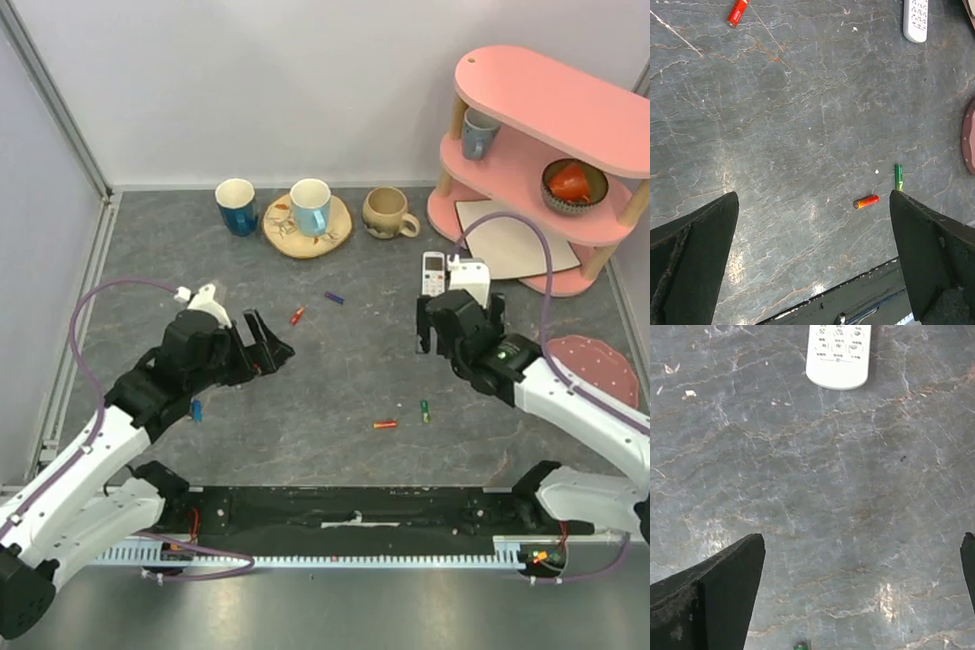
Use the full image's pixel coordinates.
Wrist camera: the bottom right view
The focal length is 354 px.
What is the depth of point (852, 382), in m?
0.26
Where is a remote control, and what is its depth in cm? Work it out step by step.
Pixel: (839, 336)
Edge pixels: (808, 332), (870, 337)
Size in pixels = √((870 - 808)² + (337 - 332)²) = 62 px
Actual size ≈ 4.6 cm
Distance = focal length · actual size / size in pixels = 354 · 4.6 / 62 = 26.3 cm
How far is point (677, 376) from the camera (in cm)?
27.2
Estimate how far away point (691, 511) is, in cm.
26.6
